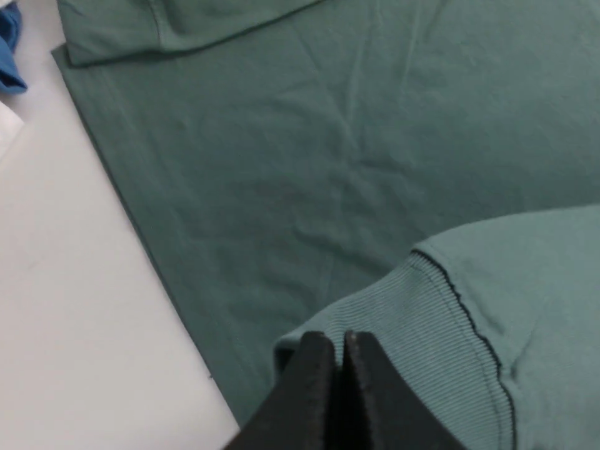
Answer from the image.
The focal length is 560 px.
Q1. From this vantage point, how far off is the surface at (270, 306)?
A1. 0.317 meters

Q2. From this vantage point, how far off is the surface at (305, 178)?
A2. 0.329 meters

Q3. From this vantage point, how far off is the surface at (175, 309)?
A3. 0.325 meters

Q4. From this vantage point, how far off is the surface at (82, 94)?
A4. 0.361 meters

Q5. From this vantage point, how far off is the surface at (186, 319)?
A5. 0.322 meters

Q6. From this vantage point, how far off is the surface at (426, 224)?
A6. 0.313 meters

